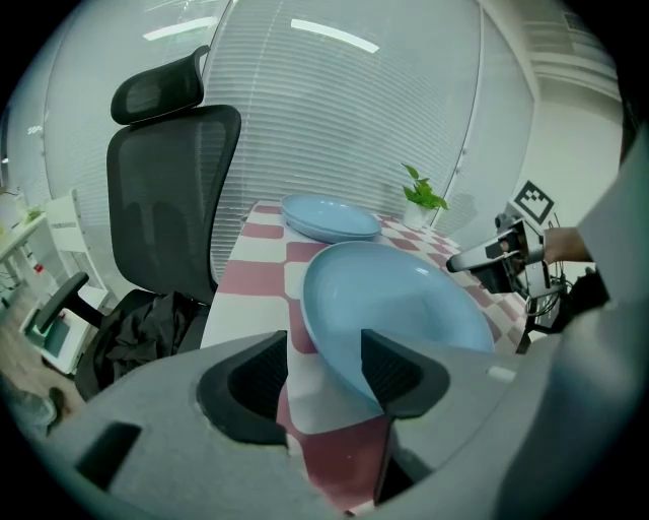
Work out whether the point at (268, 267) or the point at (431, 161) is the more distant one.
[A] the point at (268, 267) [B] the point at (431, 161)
B
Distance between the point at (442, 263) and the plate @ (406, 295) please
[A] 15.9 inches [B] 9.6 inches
B
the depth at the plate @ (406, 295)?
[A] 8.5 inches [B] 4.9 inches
A
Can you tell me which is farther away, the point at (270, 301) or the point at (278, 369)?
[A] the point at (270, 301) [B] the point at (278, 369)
A
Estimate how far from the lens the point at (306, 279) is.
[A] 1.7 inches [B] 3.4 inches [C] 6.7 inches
C
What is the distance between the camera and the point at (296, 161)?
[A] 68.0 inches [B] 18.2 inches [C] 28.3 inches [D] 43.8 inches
B
